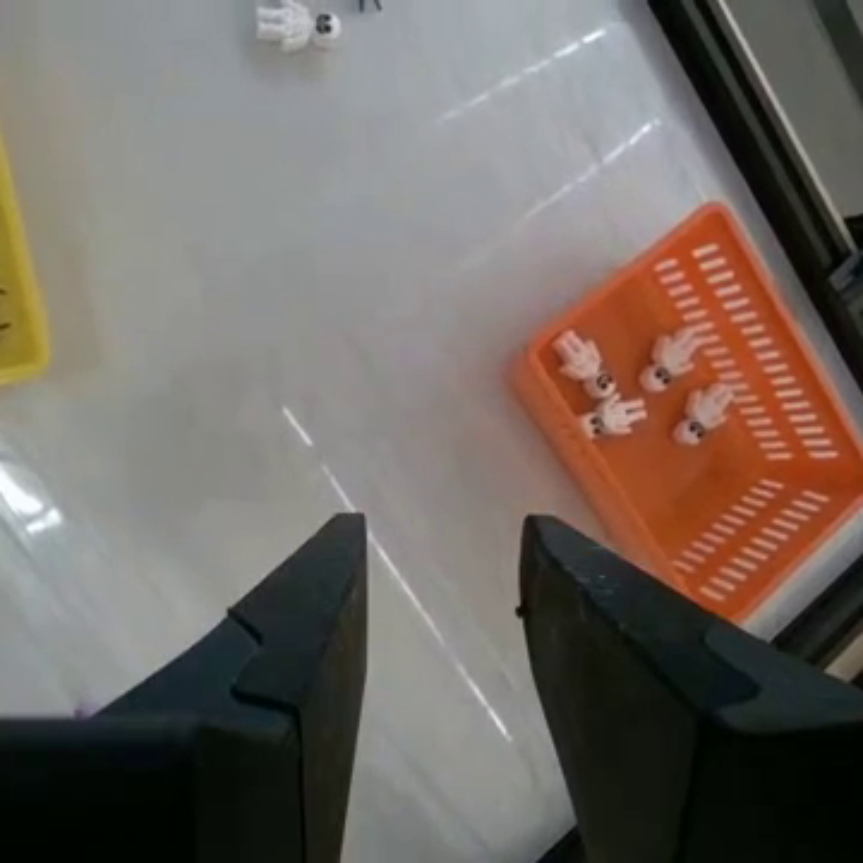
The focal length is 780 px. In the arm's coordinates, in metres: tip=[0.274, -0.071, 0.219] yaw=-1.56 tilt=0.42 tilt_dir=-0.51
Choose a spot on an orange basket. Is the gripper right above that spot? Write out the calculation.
Orange basket: at (705, 499)
Where the gripper would land: (297, 473)
Error right in the image ~ 0.201 m
Error up in the image ~ -0.015 m
Image right, in the arm's axes = (cos(yaw), sin(yaw)) = (cos(-1.56), sin(-1.56)) = (0.011, -1.000)
Image up, in the arm's axes = (-sin(yaw), cos(yaw)) = (1.000, 0.011)
Move = error right * image right + error up * image up = 0.201 * (0.011, -1.000) + (-0.015) * (1.000, 0.011) = (-0.013, -0.201) m
Goal = tip + move = (0.274, -0.071) + (-0.013, -0.201) = (0.261, -0.272) m
Distance to move = sqrt((-0.013)**2 + (-0.201)**2) = 0.201 m
Lined up (within 0.02 m)? 0.201 >= 0.02, so no
